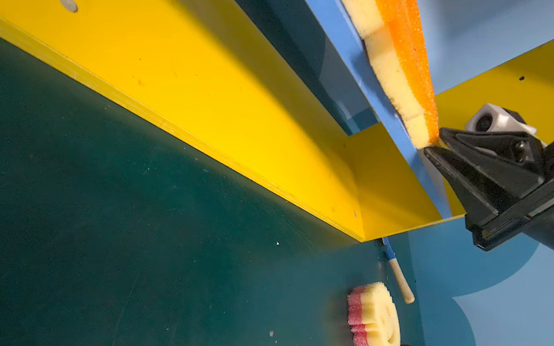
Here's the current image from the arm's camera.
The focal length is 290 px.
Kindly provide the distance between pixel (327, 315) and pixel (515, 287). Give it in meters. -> Around 0.624 m.
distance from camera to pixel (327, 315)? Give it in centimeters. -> That's 33.1 cm.
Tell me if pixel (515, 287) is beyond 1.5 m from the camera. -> No.
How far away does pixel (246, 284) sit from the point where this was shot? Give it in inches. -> Approximately 9.4 in.
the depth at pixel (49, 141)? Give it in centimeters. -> Somewhere near 16.0 cm.
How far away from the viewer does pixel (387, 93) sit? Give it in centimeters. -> Pixel (387, 93) sits about 20.2 cm away.
